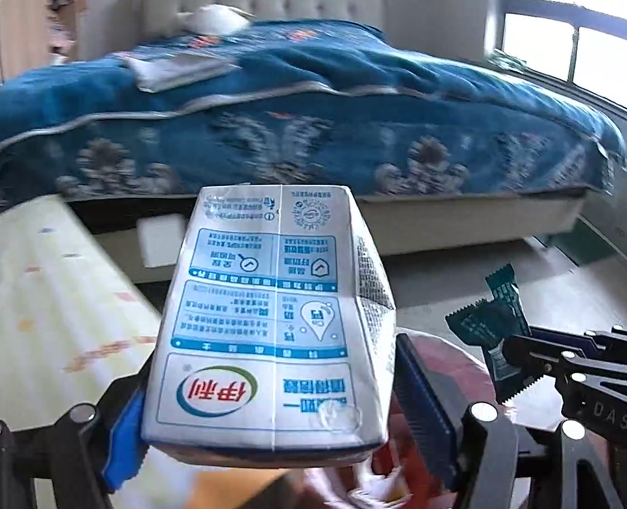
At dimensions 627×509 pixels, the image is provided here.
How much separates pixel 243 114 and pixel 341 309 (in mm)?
469

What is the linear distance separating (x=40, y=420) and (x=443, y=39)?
2.898 meters

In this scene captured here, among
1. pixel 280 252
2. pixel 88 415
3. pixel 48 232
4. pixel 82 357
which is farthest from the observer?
pixel 48 232

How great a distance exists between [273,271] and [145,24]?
7.992 feet

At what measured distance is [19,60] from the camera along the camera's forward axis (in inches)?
37.89

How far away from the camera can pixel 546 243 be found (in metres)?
1.153

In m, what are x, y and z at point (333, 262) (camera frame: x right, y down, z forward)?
(0.007, 0.003, 0.118)

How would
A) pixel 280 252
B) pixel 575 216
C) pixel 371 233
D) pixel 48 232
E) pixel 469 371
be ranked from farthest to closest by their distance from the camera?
1. pixel 575 216
2. pixel 371 233
3. pixel 469 371
4. pixel 48 232
5. pixel 280 252

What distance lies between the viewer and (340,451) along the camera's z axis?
0.075m

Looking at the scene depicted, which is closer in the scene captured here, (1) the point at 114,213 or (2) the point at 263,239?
(2) the point at 263,239

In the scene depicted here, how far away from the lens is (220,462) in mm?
79

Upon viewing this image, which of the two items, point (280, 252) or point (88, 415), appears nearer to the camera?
point (88, 415)

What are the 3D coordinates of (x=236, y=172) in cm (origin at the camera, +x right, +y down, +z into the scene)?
(-12.7, -13.7, 54.9)

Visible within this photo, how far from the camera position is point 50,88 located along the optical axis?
36.4cm

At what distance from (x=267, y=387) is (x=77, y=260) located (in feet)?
0.986

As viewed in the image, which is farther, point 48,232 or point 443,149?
point 443,149

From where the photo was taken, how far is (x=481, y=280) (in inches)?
37.76

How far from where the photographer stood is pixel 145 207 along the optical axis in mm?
556

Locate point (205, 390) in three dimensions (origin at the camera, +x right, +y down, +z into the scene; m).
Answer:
(-0.027, 0.035, 0.080)

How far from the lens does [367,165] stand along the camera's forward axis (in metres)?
0.606

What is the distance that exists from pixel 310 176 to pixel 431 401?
0.542 m

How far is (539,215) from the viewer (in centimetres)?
89.4

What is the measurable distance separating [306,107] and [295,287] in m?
0.475
